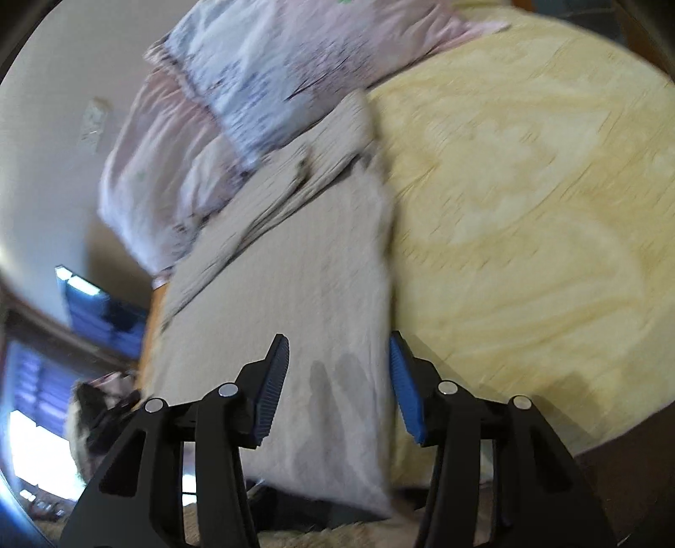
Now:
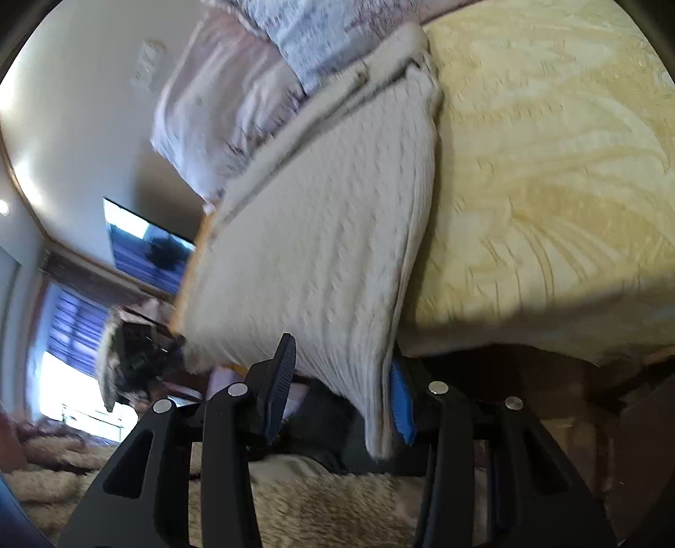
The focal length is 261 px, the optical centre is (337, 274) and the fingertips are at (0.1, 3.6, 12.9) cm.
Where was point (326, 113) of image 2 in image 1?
[266, 214]
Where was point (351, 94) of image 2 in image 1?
[292, 193]
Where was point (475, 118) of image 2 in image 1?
[433, 254]
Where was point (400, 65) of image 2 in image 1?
[345, 163]
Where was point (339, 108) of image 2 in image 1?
[280, 208]
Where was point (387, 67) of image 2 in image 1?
[330, 162]
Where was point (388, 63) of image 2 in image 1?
[331, 156]
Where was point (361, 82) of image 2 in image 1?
[303, 178]
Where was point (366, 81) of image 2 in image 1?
[308, 178]
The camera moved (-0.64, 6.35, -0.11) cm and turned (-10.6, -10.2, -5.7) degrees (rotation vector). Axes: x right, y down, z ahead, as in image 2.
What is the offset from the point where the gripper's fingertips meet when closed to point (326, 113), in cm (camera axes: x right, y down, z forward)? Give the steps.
In image 1: (266, 214)
Lens distortion: too large to triangulate
Depth: about 25.2 cm
Right of the camera: about -1.2 cm
Down from the camera: about -18.1 cm
Offset = (right, down, depth) - fingertips = (-1.2, -18.1, 25.2) - (0.1, 3.6, 12.9) = (-1.3, -21.7, 12.3) cm
Would closing now pinch that exact spot? no
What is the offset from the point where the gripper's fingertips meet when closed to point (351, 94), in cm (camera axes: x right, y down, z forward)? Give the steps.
In image 1: (292, 193)
Lens distortion: too large to triangulate
Depth: about 22.7 cm
Right of the camera: about 1.5 cm
Down from the camera: about -19.0 cm
Offset = (right, down, depth) - fingertips = (1.5, -19.0, 22.7) - (0.1, 3.6, 12.9) = (1.4, -22.6, 9.8) cm
Would closing now pinch that exact spot? no
